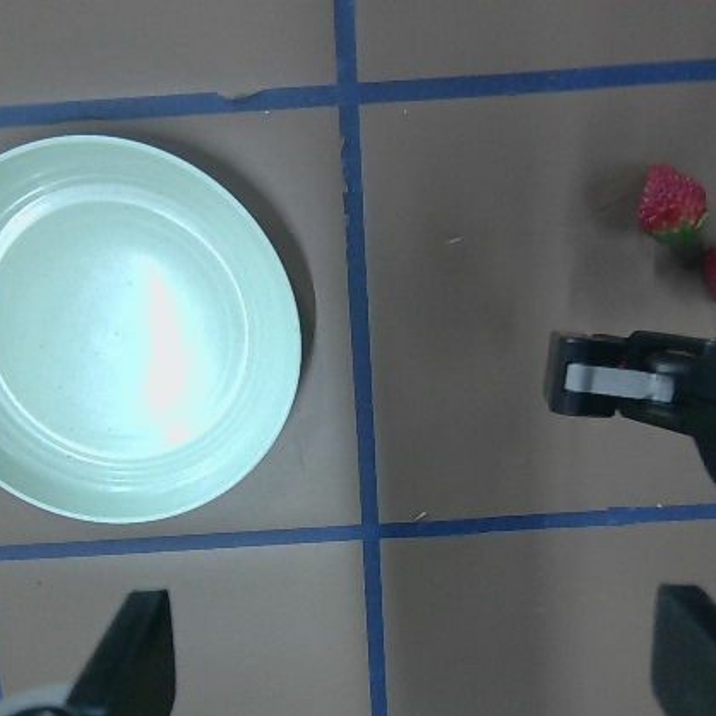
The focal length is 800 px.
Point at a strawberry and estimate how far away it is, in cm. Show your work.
Pixel: (674, 214)
Opposite edges: (642, 192), (705, 223)
Size in pixels = sqrt((705 - 642)**2 + (223 - 192)**2) = 70 px
True size ~ 3.3 cm
Distance from the camera = focal length * true size / size in pixels = 800 * 3.3 / 70 = 37.7 cm
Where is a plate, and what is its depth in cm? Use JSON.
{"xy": [98, 307], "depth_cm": 41.8}
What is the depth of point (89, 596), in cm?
47.9
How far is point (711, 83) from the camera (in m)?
0.390
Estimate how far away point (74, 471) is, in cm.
44.1
